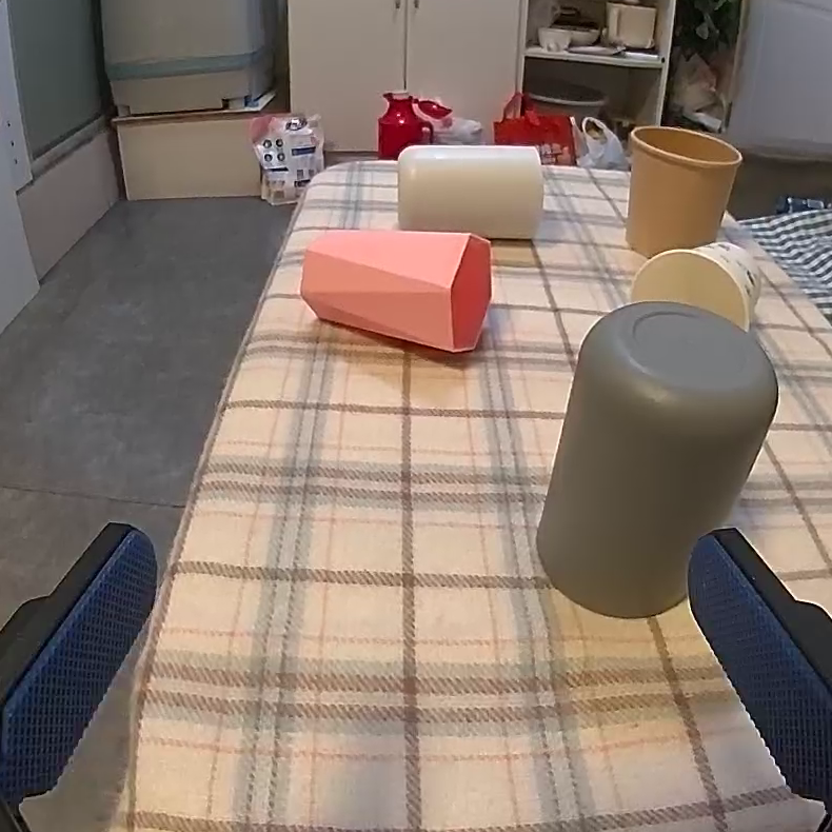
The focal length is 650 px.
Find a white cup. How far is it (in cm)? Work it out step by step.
Position in the image: (471, 191)
Endpoints: (398, 189), (544, 194)
Apparent size = √((544 − 398)² + (194 − 189)²) = 146 px
Physical size ≈ 10.3 cm
Distance = focal length × physical size / apparent size = 650 × 10.3 / 146 = 45.9 cm
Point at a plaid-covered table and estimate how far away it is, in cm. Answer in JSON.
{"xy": [402, 639], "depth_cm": 21.2}
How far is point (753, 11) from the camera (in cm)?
176.9
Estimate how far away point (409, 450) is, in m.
0.297
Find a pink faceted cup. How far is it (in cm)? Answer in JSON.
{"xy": [399, 289], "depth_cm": 33.1}
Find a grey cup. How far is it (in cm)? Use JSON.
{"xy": [655, 458], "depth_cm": 18.1}
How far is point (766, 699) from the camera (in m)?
0.072
